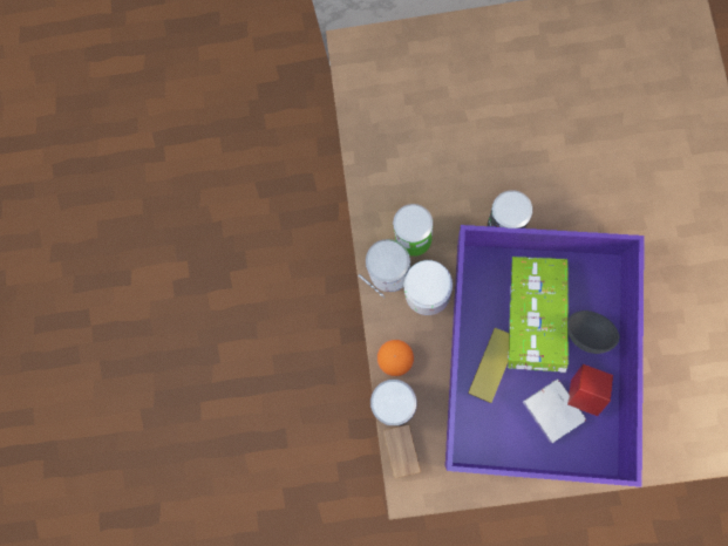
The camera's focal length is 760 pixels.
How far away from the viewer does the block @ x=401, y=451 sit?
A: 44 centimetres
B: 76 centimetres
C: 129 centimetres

C

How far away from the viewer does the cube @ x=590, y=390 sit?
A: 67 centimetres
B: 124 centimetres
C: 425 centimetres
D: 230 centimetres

B

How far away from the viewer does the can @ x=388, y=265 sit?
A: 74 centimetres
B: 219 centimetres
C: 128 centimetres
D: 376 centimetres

C

